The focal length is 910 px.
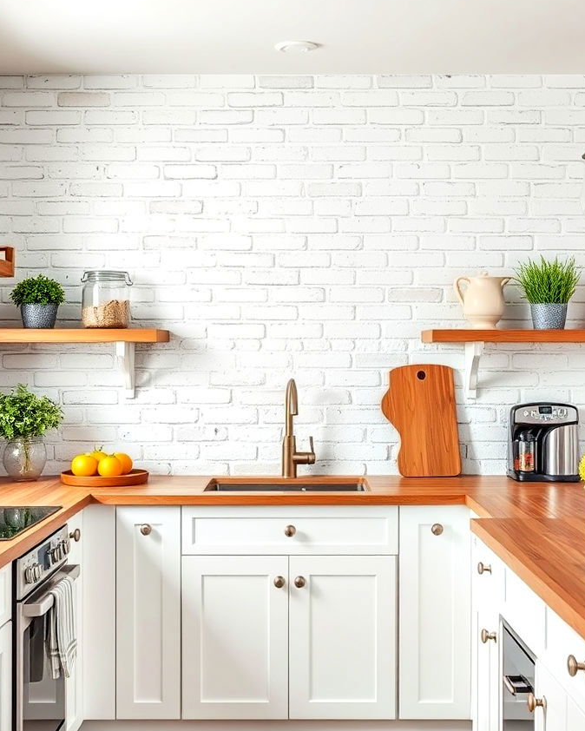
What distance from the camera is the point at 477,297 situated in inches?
139

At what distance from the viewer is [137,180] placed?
3724mm

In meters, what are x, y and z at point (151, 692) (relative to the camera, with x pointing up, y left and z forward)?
(-1.14, 0.49, 3.18)

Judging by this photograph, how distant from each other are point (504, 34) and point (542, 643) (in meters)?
2.18

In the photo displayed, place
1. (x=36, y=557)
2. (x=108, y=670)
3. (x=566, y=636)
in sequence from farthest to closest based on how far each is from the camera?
(x=108, y=670) > (x=36, y=557) > (x=566, y=636)

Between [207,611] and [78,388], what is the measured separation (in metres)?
1.10

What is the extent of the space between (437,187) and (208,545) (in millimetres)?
1700

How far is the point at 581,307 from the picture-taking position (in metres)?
3.73

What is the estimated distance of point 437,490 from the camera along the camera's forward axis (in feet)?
10.6

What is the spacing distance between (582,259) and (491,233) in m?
0.38

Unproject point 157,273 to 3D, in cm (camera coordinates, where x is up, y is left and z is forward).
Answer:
(38, 55, 372)

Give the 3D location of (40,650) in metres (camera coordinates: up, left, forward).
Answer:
(-0.81, 0.71, 2.57)

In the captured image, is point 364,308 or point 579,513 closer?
point 579,513

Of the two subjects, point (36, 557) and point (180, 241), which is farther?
point (180, 241)

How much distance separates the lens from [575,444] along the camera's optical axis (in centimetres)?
352

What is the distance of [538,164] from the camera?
3.73 metres

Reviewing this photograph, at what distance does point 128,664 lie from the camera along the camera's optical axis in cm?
318

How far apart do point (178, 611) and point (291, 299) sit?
4.31 feet

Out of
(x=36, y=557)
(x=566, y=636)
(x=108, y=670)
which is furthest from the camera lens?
(x=108, y=670)

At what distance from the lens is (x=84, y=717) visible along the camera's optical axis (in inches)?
125

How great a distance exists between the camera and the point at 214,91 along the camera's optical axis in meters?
3.72

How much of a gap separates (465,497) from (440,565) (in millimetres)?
257
